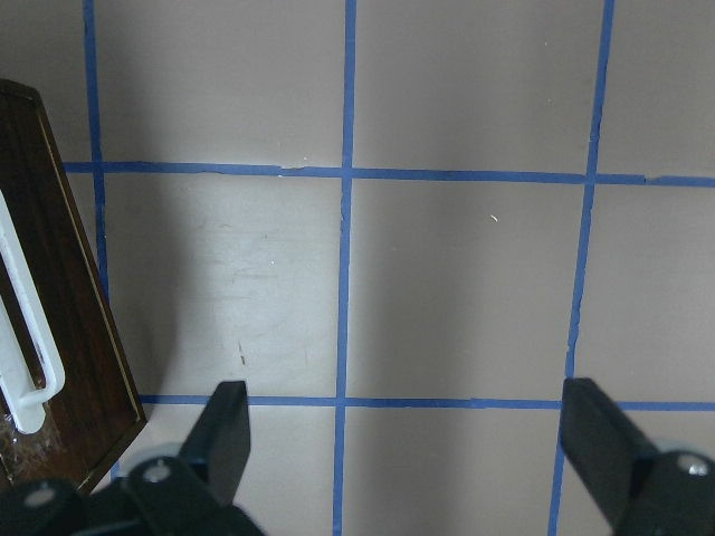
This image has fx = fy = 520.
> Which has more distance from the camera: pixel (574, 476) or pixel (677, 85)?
pixel (574, 476)
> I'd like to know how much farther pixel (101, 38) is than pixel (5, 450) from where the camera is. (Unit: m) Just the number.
0.12
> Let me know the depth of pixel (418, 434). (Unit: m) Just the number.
0.55
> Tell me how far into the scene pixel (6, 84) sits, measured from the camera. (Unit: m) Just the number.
0.43
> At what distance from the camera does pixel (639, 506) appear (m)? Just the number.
0.09
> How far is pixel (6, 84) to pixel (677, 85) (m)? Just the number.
0.60
